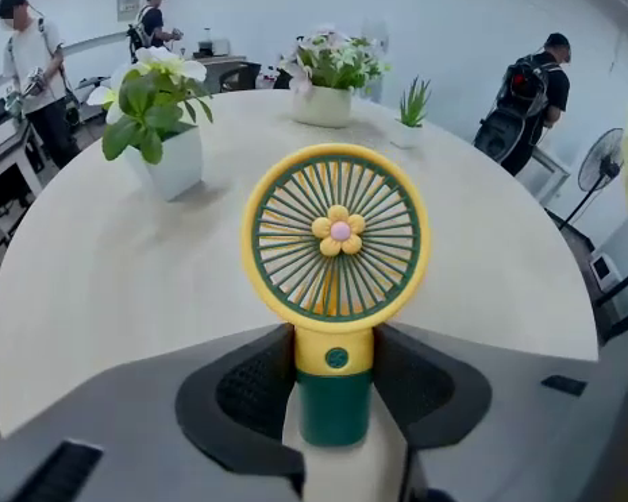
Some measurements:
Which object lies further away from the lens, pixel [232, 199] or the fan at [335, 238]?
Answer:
Pixel [232, 199].
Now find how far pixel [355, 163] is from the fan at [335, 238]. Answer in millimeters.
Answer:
37 millimeters.
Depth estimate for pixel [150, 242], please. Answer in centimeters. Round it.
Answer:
17 centimeters.
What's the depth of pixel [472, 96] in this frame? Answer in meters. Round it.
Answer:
1.48 meters.
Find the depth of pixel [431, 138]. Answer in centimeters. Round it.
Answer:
42 centimeters.
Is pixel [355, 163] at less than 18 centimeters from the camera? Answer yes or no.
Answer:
Yes.
